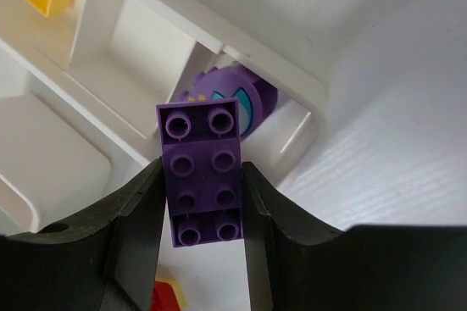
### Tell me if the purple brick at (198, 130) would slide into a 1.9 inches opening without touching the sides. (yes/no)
yes

